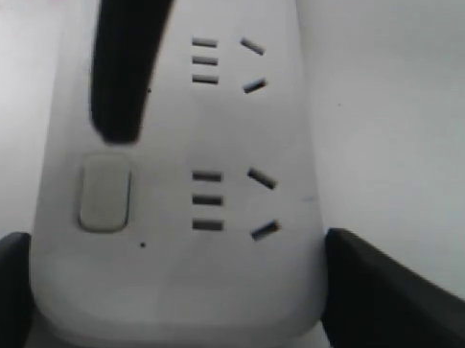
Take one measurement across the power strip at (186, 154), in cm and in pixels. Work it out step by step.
Physical size: about 6.5 cm
Opposite edges: (44, 154), (313, 154)
Size in the image = 313 - 44 = 269 px
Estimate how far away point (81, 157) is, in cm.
10.9
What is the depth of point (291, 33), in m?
0.136
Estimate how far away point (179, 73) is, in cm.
12.2
